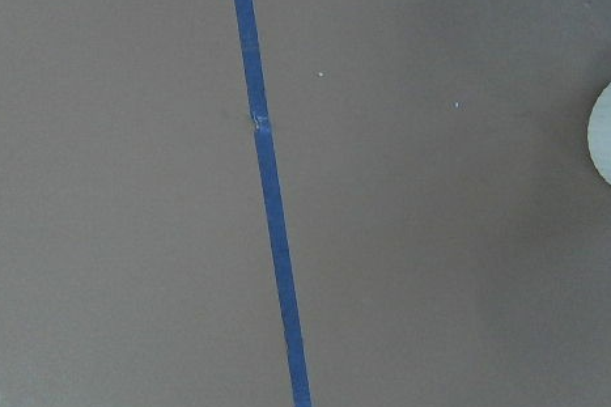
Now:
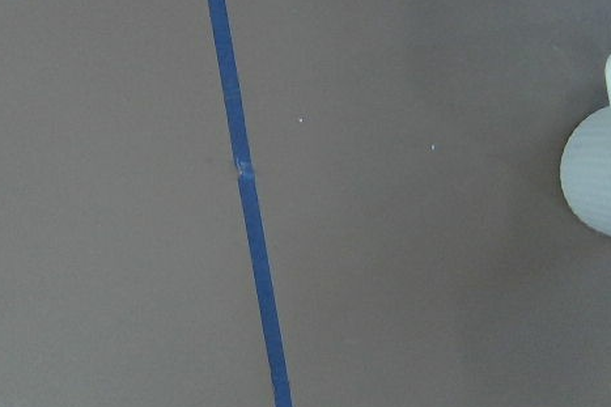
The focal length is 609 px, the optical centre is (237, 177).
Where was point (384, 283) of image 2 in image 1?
[402, 244]
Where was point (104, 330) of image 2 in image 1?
[114, 287]
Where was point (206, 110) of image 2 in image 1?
[222, 62]
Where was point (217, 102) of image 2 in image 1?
[235, 54]
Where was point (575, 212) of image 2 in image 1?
[601, 174]
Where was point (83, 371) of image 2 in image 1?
[92, 329]
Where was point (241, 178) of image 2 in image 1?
[257, 133]
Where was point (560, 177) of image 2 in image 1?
[588, 137]
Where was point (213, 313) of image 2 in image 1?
[227, 272]
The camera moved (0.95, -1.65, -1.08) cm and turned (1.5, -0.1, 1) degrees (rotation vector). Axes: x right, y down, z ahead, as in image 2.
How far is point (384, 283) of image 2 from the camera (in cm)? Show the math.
Match in image 1: (402, 244)
Lens distortion: small
With the camera's turn undone = (402, 244) rotated by (-1.5, 0.1, -1) degrees = (405, 257)
Parallax in y = 257 − 283 = -26 px
Pixels from centre = 257 − 177 = 80 px
Depth = (focal length × move down − pixels from centre × move ahead) ÷ parallax = (609 × (-1.65) − 80 × (-1.08)) ÷ (-26) = (-1004.85 − (-86.4)) ÷ (-26) = -918.45 ÷ (-26) = 35.3 cm
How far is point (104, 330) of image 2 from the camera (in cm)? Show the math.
Match in image 1: (114, 287)
Lens distortion: small
With the camera's turn undone = (114, 287) rotated by (-1.5, 0.1, -1) degrees = (117, 306)
Parallax in y = 306 − 330 = -24 px
Pixels from centre = 306 − 177 = 129 px
Depth = (focal length × move down − pixels from centre × move ahead) ÷ parallax = (609 × (-1.65) − 129 × (-1.08)) ÷ (-24) = (-1004.85 − (-139.32)) ÷ (-24) = -865.53 ÷ (-24) = 36.1 cm
